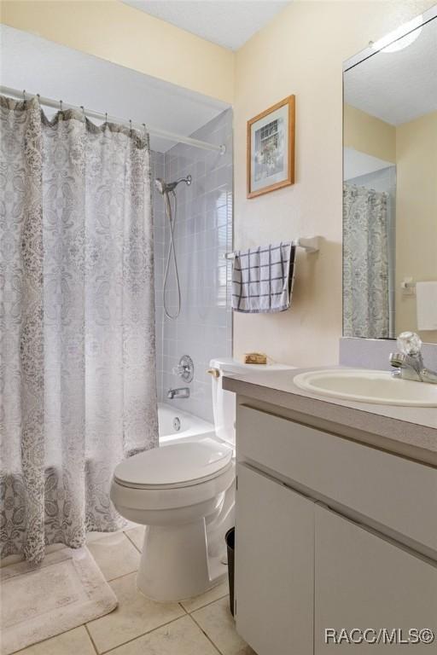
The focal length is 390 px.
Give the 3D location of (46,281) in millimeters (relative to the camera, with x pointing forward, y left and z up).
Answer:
(1741, 762, 206)

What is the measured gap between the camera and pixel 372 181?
1505 mm

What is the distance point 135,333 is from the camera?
1.96 metres

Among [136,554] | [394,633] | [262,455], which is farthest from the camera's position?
[136,554]

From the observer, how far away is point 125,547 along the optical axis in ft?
5.80

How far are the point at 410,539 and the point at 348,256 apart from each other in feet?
3.73

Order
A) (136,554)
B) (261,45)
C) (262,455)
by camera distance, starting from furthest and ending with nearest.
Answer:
1. (261,45)
2. (136,554)
3. (262,455)

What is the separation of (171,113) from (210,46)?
0.42 m

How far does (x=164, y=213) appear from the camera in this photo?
3.06 meters

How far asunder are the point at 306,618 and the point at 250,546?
0.22 meters

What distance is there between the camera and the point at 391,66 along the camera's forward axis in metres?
1.45

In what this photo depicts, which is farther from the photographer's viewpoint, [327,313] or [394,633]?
[327,313]

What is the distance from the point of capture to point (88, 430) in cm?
187

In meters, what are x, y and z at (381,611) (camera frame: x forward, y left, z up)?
(0.77, -0.32, -0.56)

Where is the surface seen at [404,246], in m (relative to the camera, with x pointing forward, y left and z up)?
(1.40, -0.66, 0.29)

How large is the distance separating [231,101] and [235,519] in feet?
7.26

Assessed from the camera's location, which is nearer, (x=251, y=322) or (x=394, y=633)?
(x=394, y=633)

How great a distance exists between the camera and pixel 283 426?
981mm

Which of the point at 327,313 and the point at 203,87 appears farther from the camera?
the point at 203,87

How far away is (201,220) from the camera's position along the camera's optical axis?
262 cm

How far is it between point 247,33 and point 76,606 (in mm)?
2757

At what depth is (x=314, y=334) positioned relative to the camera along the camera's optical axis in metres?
1.79

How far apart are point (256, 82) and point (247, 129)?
0.24 m
